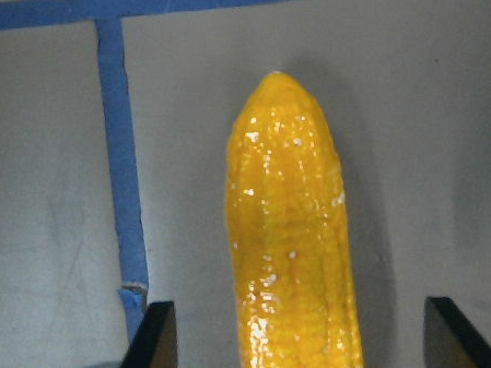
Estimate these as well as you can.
**Question:** From fingertips to the corn, what's the distance? Give it in inches. Roughly is fine. Reply in plain English.
**Answer:** Close to 1 inch.

